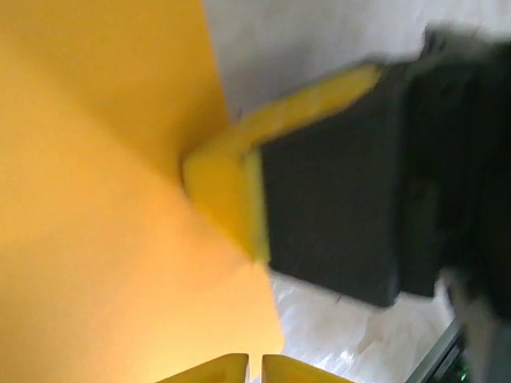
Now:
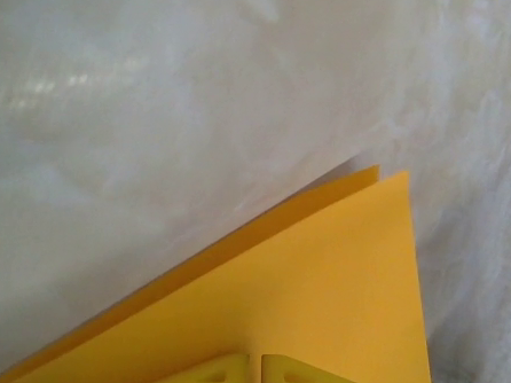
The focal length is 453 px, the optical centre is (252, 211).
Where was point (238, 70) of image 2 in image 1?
out of view
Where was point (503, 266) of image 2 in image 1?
hidden
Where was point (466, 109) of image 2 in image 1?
out of view
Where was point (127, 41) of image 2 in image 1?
out of view
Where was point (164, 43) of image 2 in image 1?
out of view
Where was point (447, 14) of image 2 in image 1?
out of view
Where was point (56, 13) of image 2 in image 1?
out of view
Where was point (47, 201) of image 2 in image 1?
out of view
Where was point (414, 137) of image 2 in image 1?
out of view
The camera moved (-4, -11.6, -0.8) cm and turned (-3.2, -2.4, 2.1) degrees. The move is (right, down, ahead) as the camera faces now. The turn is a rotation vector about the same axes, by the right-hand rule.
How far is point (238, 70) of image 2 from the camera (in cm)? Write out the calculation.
In image 1: out of view, so can't triangulate
Depth by eye ≈ 8.8 cm
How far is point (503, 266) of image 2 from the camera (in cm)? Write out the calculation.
In image 1: hidden, so can't triangulate
Depth by eye ≈ 25.3 cm
